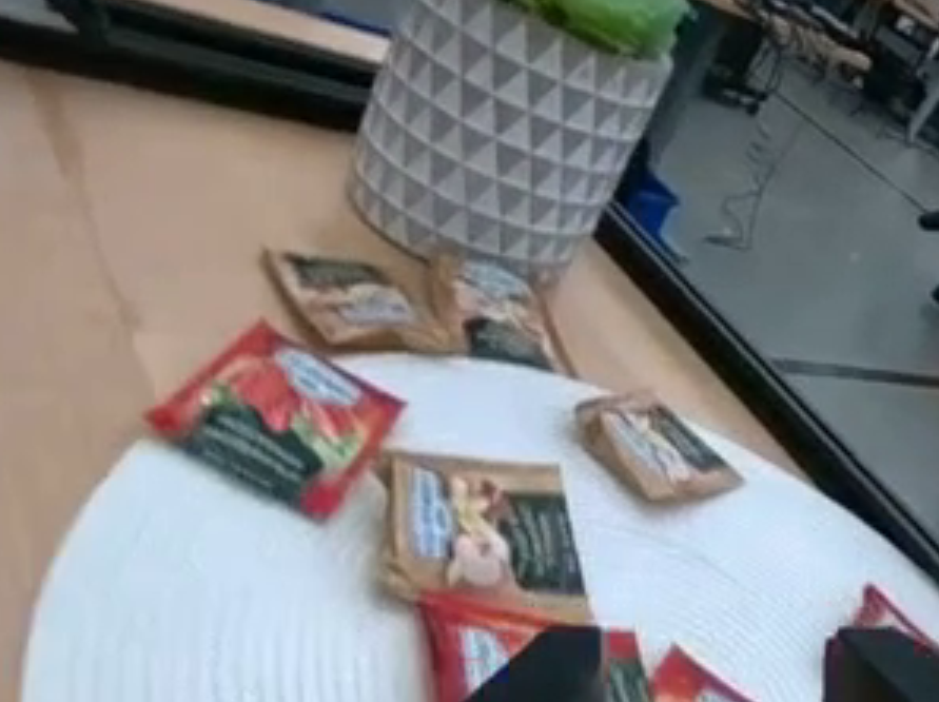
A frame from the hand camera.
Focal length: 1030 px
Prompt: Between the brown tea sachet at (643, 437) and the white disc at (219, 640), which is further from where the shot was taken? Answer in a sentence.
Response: Of the white disc at (219, 640) and the brown tea sachet at (643, 437), the camera is farther from the brown tea sachet.

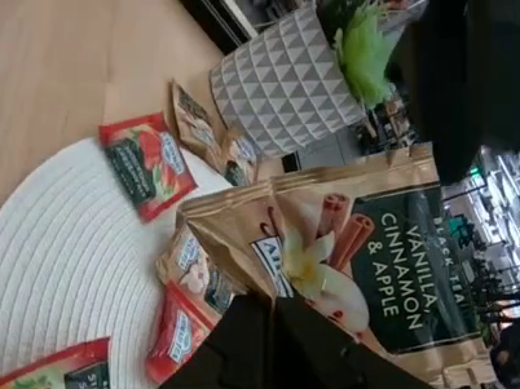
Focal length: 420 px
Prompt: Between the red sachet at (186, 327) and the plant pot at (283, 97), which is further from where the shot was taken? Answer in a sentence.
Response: Of the plant pot at (283, 97) and the red sachet at (186, 327), the camera is farther from the plant pot.

